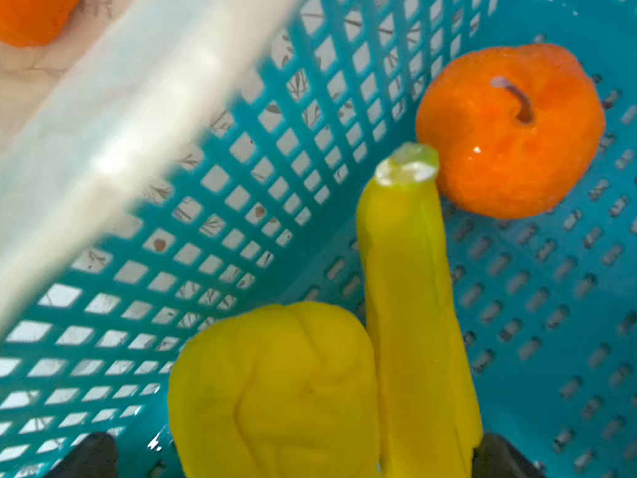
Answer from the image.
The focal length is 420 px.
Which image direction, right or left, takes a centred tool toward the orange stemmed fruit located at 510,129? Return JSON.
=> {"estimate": "right"}
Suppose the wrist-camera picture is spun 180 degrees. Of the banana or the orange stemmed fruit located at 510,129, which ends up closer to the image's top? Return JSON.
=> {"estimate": "the banana"}
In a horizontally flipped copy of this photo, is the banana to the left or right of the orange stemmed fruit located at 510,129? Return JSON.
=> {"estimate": "right"}
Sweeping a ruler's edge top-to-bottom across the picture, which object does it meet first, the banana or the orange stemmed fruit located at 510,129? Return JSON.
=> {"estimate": "the orange stemmed fruit"}
